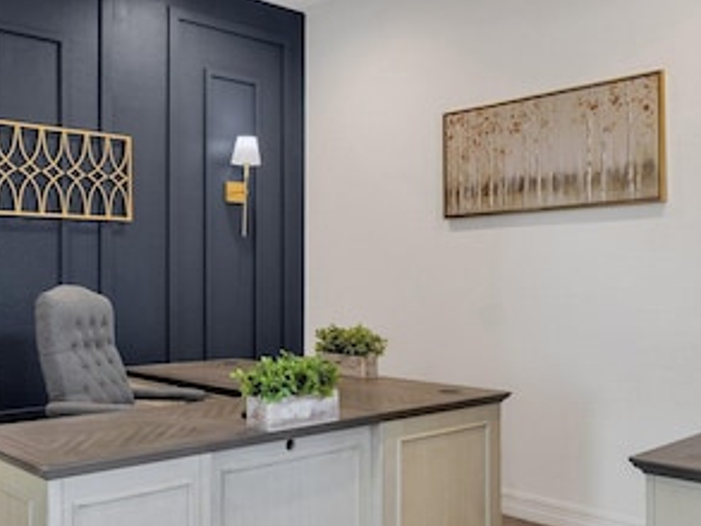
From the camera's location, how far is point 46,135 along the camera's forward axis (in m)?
4.16

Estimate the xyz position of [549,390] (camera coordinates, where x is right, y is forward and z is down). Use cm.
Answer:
(101, 432, 66)

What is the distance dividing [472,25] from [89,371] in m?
2.86

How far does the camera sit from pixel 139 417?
2550 millimetres

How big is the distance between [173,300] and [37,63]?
5.05 feet

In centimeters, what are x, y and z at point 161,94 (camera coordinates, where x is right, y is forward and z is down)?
(-113, 475, -101)

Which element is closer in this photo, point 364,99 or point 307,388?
point 307,388

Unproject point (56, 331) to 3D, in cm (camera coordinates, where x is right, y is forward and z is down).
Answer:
(-125, 332, 29)

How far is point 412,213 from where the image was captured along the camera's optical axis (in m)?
4.95

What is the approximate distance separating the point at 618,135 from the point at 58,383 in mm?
2858

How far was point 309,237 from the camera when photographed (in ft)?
18.3

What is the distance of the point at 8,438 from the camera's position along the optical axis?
2.18 metres

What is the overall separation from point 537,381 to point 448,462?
1.49m

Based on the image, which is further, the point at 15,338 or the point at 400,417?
the point at 15,338

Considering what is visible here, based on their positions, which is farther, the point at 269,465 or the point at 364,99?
the point at 364,99

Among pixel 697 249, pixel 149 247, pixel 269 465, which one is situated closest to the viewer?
pixel 269 465

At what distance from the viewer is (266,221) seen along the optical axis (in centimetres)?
537

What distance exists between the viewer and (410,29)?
5006 mm

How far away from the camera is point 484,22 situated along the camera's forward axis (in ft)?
15.2

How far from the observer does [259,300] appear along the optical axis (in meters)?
5.29

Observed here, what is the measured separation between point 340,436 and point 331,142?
10.1 feet

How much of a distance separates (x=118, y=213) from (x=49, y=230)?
435mm

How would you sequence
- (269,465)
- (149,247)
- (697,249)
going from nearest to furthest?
(269,465), (697,249), (149,247)
